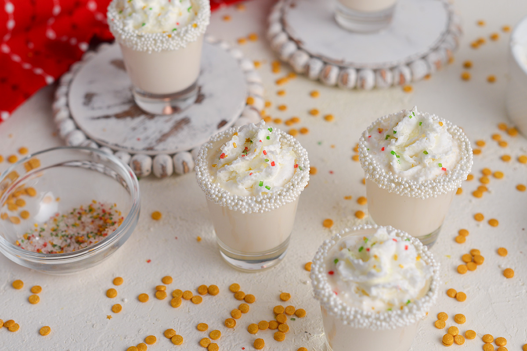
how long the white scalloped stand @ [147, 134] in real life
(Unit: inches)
4.9 in
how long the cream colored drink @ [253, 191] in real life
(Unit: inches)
2.7 in
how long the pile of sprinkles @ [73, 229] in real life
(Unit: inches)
2.3 in
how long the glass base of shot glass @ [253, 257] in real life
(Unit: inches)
1.3 in
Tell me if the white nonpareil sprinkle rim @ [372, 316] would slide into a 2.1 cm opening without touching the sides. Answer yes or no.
no
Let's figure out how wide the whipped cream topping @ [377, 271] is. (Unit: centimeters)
4.5 cm
